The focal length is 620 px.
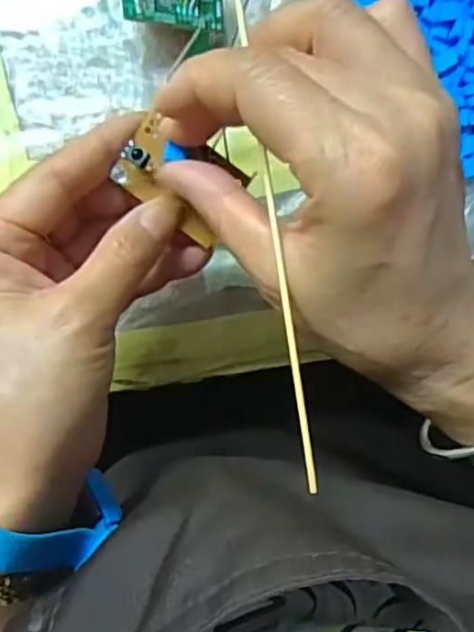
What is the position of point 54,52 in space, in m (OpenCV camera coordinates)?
(-0.082, -0.113, 0.307)

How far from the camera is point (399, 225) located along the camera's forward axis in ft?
0.59

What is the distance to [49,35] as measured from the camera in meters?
0.31

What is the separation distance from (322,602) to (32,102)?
250 millimetres

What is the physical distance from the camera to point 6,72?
0.30 metres

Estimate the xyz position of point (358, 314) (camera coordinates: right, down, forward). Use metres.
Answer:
(0.037, 0.001, 0.195)

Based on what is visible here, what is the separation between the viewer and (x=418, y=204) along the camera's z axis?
181mm

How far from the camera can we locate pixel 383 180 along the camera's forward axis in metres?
0.17

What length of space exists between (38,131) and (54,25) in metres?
0.04

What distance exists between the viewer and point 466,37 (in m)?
0.31

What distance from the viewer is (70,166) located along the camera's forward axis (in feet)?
0.75

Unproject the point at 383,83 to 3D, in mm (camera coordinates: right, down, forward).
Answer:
(41, -62, 191)

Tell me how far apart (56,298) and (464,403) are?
0.468 feet

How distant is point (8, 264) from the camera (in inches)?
8.37

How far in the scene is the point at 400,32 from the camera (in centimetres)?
21.2
